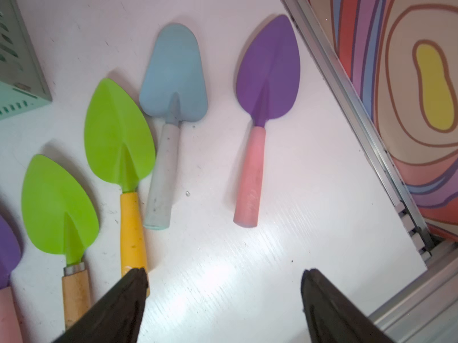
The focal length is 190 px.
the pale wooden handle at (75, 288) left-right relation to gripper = Left.
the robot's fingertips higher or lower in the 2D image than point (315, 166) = Lower.
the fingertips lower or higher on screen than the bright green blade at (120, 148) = Lower.
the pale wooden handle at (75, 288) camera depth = 20 centimeters.
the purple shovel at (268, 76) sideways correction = Right by 5 centimeters.
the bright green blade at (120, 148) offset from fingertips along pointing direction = 14 centimeters.
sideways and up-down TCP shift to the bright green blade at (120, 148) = Left by 12 centimeters, up by 1 centimeter.
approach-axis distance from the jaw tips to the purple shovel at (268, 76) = 19 centimeters.
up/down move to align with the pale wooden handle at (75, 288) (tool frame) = It's 11 centimeters down in the gripper's frame.
